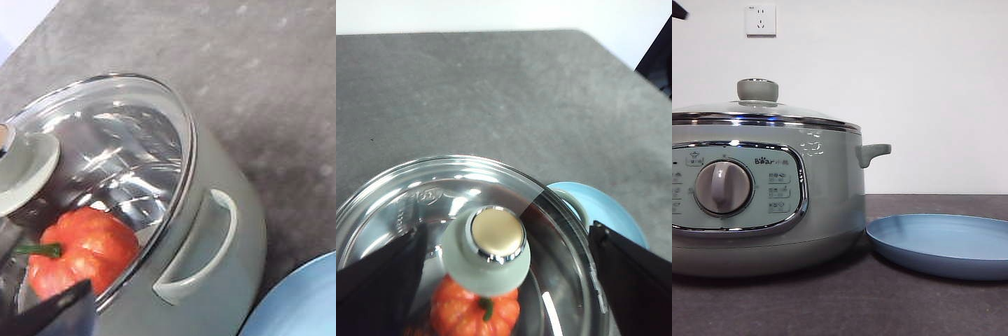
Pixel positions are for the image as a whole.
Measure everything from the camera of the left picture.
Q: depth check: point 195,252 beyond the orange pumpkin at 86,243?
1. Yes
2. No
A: 2. No
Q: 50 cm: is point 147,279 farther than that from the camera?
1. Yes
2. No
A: 2. No
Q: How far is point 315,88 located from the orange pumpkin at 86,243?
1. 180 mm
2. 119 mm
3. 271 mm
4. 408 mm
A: 3. 271 mm
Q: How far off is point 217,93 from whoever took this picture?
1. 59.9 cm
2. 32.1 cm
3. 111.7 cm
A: 1. 59.9 cm
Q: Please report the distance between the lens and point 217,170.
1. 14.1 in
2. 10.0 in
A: 1. 14.1 in
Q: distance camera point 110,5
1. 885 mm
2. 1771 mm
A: 1. 885 mm
